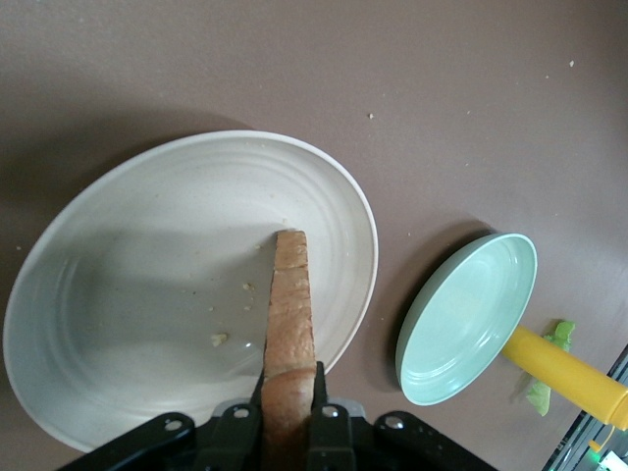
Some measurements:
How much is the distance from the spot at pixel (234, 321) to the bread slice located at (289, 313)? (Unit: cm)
I'd say 9.1 cm.

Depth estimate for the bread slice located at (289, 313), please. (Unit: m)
Close to 0.155 m.

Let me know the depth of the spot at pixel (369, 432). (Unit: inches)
The depth is 4.5 in.

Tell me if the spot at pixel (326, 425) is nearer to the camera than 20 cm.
Yes.

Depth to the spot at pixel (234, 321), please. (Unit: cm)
Maybe 23.4 cm.

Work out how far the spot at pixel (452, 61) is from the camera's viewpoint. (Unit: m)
Depth: 0.259 m.

